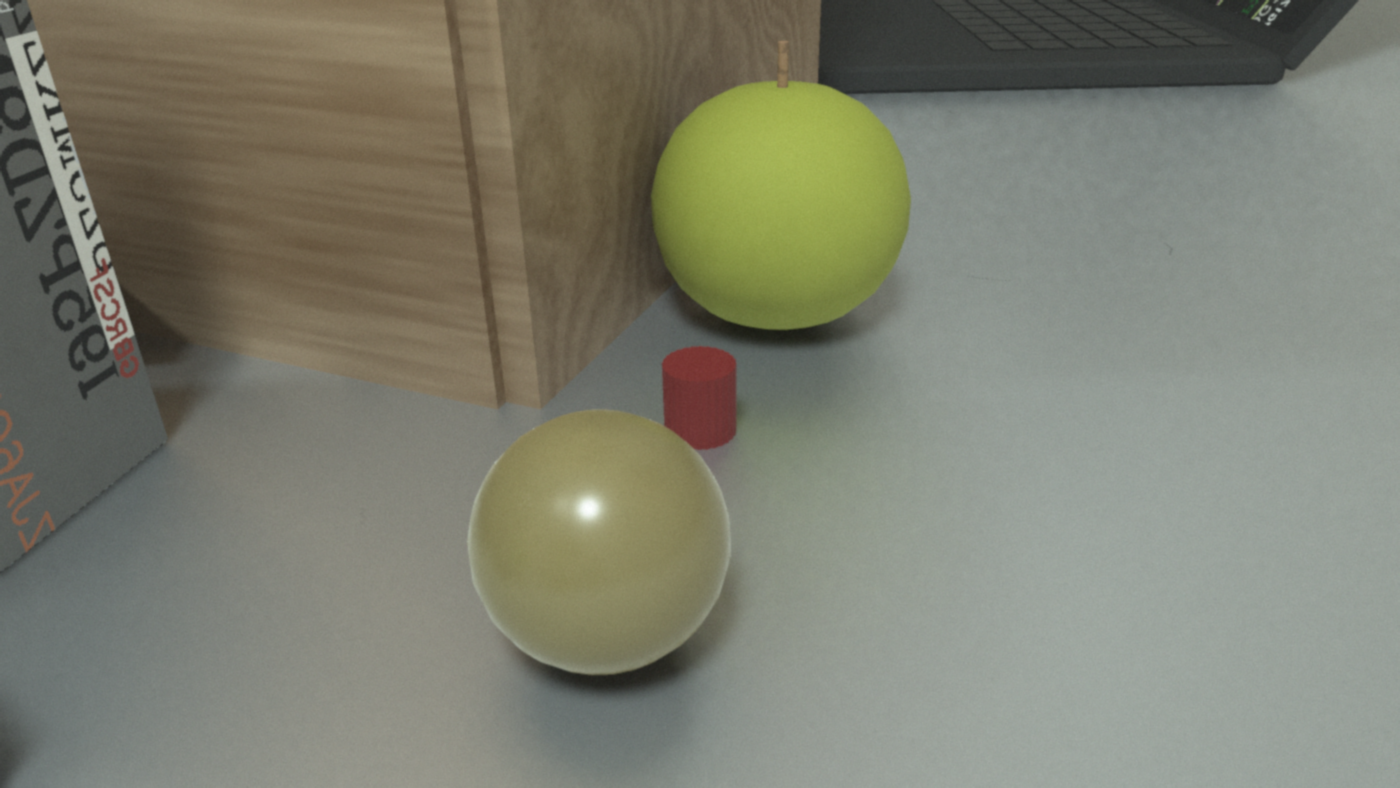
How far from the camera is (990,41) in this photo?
50.0 centimetres

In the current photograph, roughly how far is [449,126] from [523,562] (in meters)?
0.099

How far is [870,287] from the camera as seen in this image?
24.9cm

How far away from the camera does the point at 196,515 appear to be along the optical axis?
0.660 feet

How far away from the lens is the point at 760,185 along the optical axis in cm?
22.9

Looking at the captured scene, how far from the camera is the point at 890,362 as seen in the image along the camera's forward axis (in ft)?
0.820

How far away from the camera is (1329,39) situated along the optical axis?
549mm

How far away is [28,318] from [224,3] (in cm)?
7.3

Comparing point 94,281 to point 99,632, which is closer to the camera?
point 99,632

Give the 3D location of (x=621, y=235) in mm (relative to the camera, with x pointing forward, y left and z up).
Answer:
(256, 19, 39)

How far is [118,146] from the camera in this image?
241 mm

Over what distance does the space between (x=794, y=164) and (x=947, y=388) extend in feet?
0.202

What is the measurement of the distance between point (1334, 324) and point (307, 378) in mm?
254

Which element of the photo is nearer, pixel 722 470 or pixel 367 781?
pixel 367 781

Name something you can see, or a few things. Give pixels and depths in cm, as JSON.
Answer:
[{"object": "cap", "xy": [700, 396], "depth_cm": 21.2}]

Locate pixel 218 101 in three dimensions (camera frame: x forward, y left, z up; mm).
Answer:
(223, 103, 62)

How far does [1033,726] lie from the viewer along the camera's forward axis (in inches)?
6.02

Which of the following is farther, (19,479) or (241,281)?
(241,281)
